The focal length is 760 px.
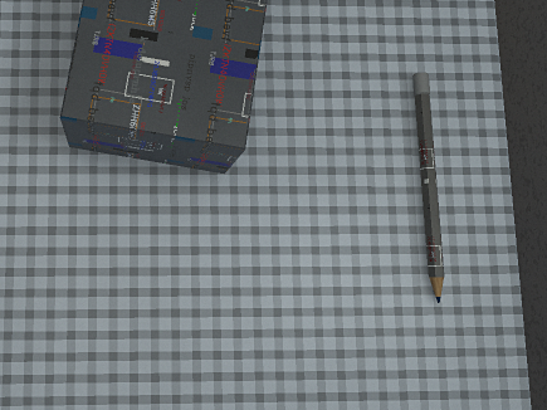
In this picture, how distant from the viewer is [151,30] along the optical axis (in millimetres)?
377

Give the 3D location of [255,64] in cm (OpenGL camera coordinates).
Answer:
(-0.9, 7.1, -38.6)

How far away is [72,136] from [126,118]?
0.05 m

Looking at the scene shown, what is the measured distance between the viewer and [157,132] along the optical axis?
1.219ft

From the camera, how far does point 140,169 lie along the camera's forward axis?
44.3 cm

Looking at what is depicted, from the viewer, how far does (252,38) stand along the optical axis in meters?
0.39

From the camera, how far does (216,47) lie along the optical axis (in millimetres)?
383

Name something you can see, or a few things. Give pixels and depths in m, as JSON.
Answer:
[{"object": "box", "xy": [171, 22], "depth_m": 0.380}, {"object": "pencil", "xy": [429, 181], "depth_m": 0.469}]

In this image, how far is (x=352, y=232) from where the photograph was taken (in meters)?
0.47

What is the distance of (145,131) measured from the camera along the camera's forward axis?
1.216 ft

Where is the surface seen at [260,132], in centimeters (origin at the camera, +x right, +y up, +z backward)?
(-0.8, 4.4, -46.1)

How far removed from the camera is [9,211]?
16.73 inches
